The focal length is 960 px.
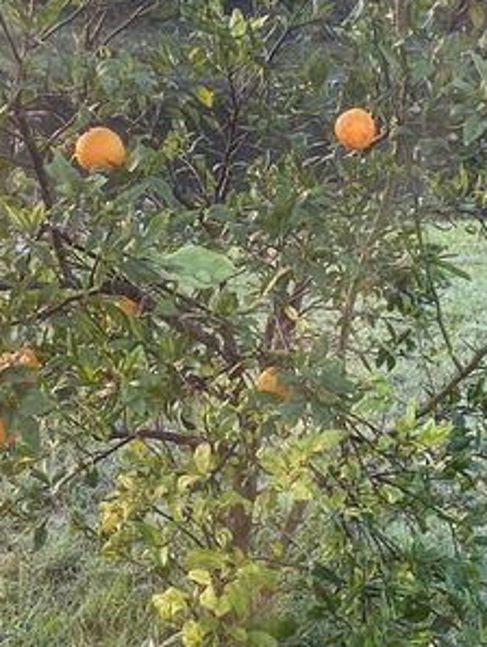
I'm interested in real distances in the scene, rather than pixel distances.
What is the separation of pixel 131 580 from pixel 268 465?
984 millimetres

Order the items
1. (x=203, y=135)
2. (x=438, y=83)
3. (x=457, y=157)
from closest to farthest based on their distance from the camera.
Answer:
(x=438, y=83)
(x=457, y=157)
(x=203, y=135)

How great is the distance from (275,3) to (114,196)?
71 centimetres

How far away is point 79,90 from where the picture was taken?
1425mm

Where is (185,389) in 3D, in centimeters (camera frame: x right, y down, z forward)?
(-10, 11, 160)

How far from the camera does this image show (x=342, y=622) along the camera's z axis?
1.72 m

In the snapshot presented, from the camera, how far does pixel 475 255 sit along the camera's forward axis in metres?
5.66

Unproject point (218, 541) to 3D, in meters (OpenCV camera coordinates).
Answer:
(-0.04, 0.38, 1.70)

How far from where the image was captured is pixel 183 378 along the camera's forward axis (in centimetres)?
158

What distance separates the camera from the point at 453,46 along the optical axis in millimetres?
1303

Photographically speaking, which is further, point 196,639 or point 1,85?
point 196,639

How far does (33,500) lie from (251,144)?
2.61ft

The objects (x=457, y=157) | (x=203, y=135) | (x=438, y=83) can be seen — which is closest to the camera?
(x=438, y=83)

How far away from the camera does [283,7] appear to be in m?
1.87

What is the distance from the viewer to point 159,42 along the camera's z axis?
1656 millimetres

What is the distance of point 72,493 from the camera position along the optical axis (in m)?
2.74

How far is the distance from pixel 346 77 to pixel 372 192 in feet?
0.66

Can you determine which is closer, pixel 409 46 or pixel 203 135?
pixel 409 46

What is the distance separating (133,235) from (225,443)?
0.62 meters

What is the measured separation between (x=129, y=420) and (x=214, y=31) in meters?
0.67

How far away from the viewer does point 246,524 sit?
1.97 meters

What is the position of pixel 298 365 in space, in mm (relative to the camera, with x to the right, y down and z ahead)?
(79, 60, 1393)
